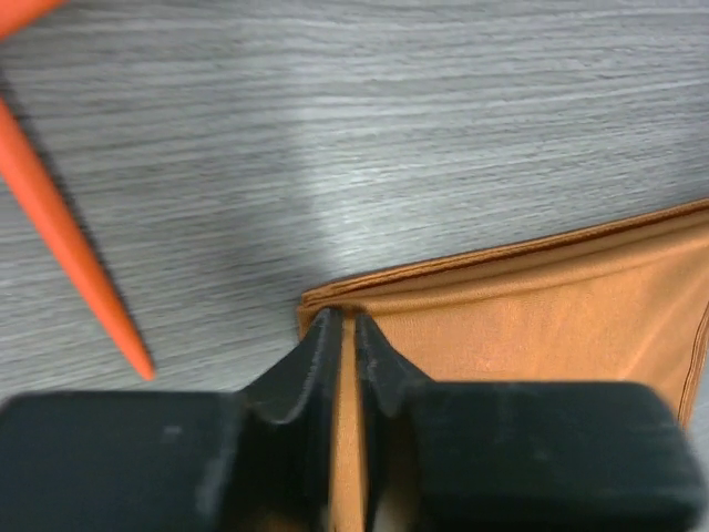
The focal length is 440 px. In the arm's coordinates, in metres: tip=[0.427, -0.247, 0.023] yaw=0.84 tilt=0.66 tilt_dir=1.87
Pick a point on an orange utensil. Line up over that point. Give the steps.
Orange utensil: at (30, 183)
Spot straight below the gripper: (338, 313)
Offset right in the picture ≈ -0.082 m
Offset up in the picture ≈ 0.051 m
Picture right, in the arm's axes = (cos(yaw), sin(yaw)) = (cos(0.84), sin(0.84)) = (0.667, 0.745)
Picture up, in the arm's axes = (-sin(yaw), cos(yaw)) = (-0.745, 0.667)
Move = offset right × picture right + offset up × picture up = -0.082 × (0.667, 0.745) + 0.051 × (-0.745, 0.667) = (-0.093, -0.027) m
Target = tip + move = (0.427, -0.247) + (-0.093, -0.027) = (0.334, -0.274) m
Length of the move = √((-0.093)² + (-0.027)²) = 0.097 m
Lined up before moving (within 0.02 m)? 0.097 ≥ 0.02, so no
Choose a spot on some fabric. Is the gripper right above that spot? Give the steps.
Fabric: at (604, 302)
Spot straight below the gripper: (338, 313)
Offset right in the picture ≈ 0.134 m
Offset up in the picture ≈ -0.017 m (measured parallel to the ground, though from here the point appears above the landing spot)
Picture right, in the arm's axes = (cos(yaw), sin(yaw)) = (cos(0.84), sin(0.84)) = (0.667, 0.745)
Picture up, in the arm's axes = (-sin(yaw), cos(yaw)) = (-0.745, 0.667)
Move = offset right × picture right + offset up × picture up = 0.134 × (0.667, 0.745) + (-0.017) × (-0.745, 0.667) = (0.102, 0.088) m
Target = tip + move = (0.427, -0.247) + (0.102, 0.088) = (0.529, -0.159) m
Length of the move = √(0.102² + 0.088²) = 0.135 m
Lined up (within 0.02 m)? 0.135 ≥ 0.02, so no
